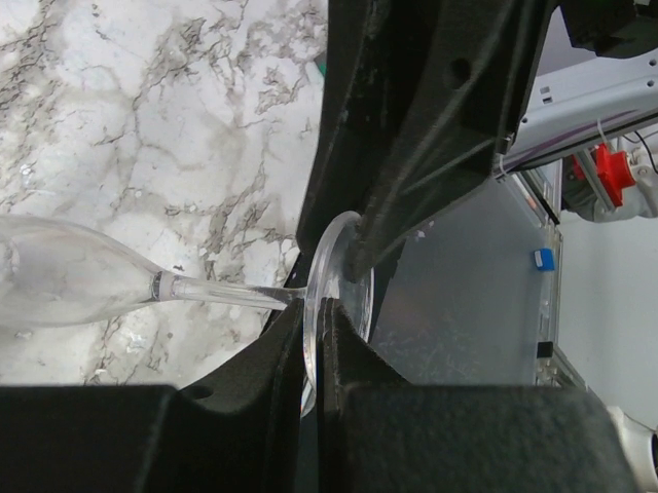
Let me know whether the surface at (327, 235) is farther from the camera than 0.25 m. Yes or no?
no

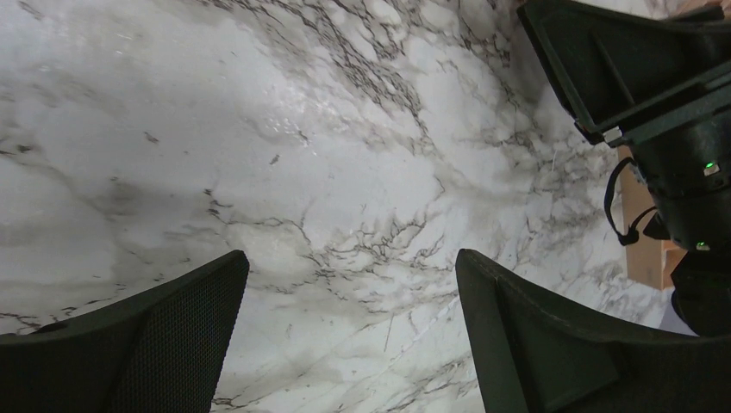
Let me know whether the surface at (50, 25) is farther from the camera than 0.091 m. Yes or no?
yes

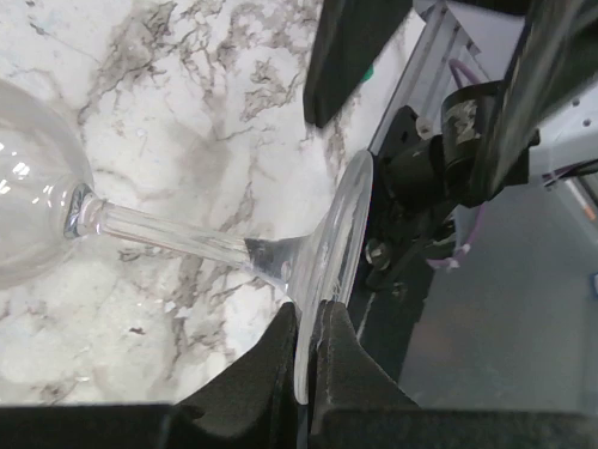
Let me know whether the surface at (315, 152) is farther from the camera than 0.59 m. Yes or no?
no

